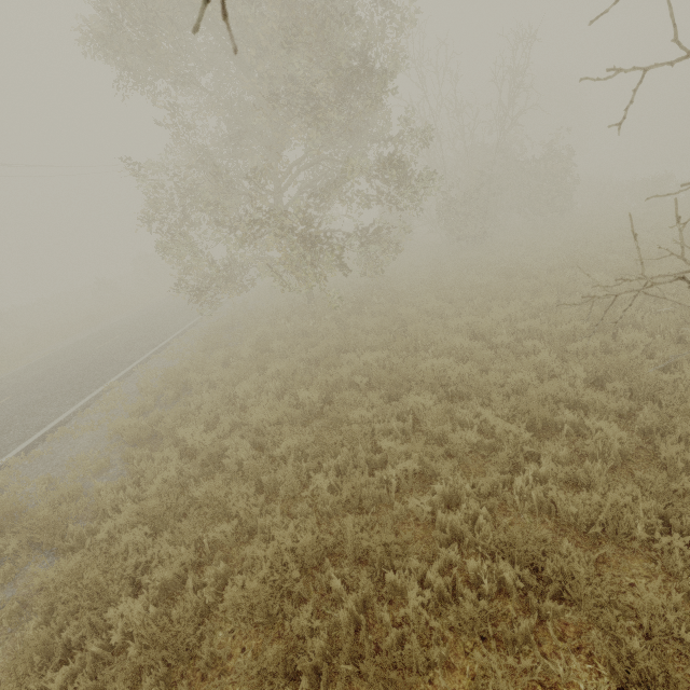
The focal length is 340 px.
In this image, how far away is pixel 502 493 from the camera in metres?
4.69

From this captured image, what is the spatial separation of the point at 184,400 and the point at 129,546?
4391mm

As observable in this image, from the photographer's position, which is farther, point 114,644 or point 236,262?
point 236,262

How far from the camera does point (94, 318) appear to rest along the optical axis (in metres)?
23.0

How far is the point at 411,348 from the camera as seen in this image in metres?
8.91

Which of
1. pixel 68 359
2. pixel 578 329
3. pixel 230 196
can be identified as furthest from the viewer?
pixel 68 359

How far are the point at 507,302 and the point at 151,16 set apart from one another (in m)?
12.8

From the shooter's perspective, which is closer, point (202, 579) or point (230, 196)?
point (202, 579)

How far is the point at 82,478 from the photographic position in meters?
6.95

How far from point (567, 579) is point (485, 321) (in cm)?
636

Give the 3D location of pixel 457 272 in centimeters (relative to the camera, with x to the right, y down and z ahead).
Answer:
(478, -309, 1464)

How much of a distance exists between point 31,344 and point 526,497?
81.6 feet

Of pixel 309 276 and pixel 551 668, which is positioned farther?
pixel 309 276

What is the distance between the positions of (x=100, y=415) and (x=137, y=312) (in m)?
15.9

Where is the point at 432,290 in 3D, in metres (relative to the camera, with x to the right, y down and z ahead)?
(3.25, -2.01, 12.75)

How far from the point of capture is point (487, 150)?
24578 mm

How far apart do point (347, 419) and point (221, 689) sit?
13.7 feet

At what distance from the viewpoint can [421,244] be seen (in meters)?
25.7

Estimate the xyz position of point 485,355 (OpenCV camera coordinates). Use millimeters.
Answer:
(3199, 233, 7844)

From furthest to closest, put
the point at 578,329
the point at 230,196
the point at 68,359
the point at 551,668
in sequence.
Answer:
1. the point at 68,359
2. the point at 230,196
3. the point at 578,329
4. the point at 551,668

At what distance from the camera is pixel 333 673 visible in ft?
11.1
